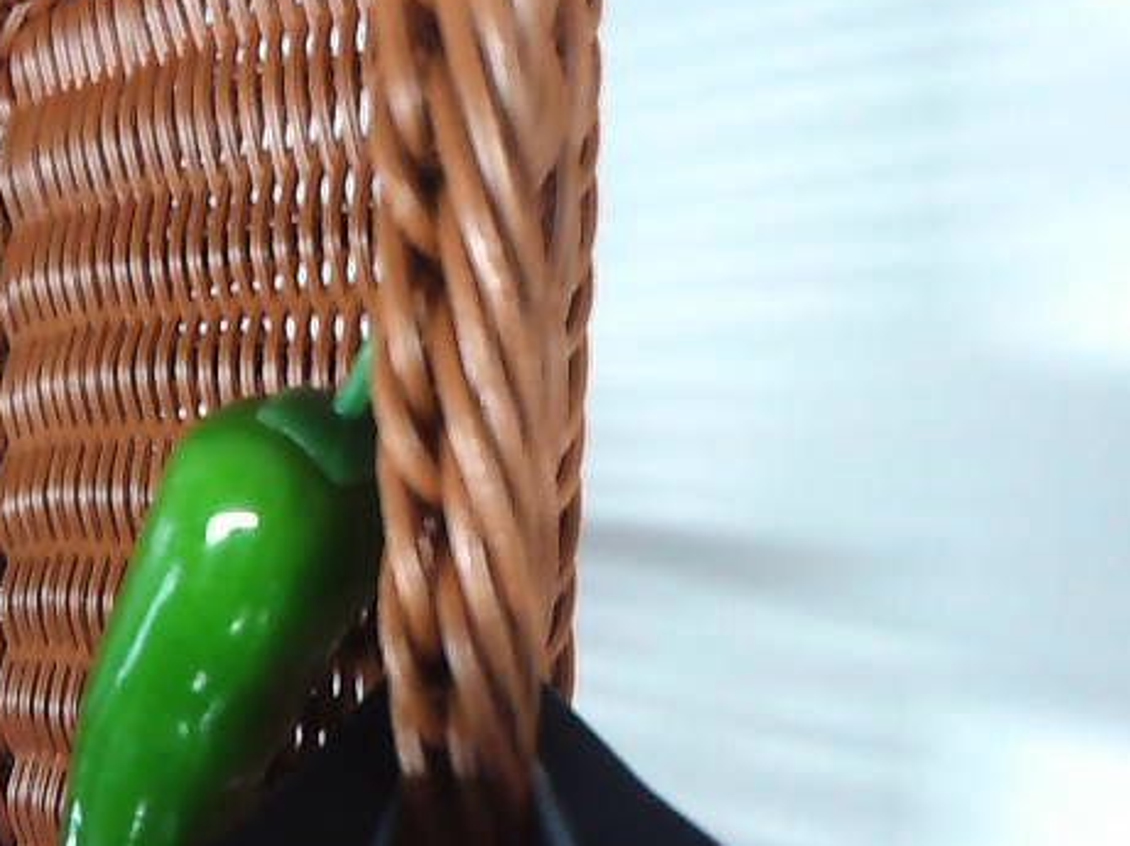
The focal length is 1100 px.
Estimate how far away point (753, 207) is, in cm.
26.5
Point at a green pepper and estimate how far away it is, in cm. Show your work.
Position in the image: (209, 638)
Edge pixels: (120, 587), (330, 663)
Span in the image = sqrt((330 - 120)**2 + (663 - 587)**2) = 223 px
Actual span ~ 3.0 cm
Depth = focal length * actual span / span in the image = 1100 * 3.0 / 223 = 14.8 cm
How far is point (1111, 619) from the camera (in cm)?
21.1
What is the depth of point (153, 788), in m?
0.146
